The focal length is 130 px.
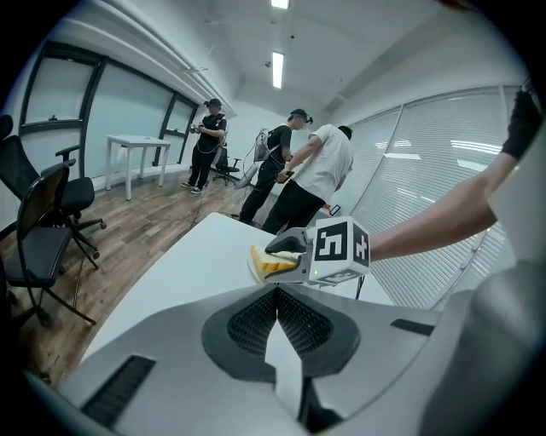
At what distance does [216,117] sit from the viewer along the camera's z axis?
1630mm

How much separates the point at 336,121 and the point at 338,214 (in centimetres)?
272.0

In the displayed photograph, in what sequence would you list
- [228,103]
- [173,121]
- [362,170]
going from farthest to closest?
[228,103] → [173,121] → [362,170]

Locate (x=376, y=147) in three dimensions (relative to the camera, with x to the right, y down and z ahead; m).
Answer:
(1.189, -0.838, 1.158)

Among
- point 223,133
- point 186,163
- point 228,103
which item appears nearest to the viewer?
point 223,133

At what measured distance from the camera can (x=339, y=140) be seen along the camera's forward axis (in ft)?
2.633

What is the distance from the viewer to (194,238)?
1.002 feet

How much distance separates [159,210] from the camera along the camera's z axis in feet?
4.292

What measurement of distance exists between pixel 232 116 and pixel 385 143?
4.142 m

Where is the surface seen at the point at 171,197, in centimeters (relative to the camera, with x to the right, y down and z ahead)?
(-159.2, -32.7, 165.4)

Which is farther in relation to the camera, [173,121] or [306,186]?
[173,121]

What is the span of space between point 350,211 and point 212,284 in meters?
1.500

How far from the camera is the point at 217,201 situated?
226.8 cm

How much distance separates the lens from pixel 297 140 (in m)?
3.498

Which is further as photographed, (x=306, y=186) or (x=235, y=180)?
(x=235, y=180)

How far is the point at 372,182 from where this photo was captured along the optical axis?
1125mm

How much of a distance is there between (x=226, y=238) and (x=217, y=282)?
0.147m

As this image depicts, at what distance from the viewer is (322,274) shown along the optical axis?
166 mm

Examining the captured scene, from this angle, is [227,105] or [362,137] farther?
[227,105]

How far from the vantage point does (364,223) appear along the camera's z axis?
42.67 inches

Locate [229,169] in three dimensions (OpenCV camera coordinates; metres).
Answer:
(-1.263, -1.392, 3.317)

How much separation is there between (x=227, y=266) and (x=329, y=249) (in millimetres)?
227

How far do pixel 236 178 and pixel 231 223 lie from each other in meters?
3.806
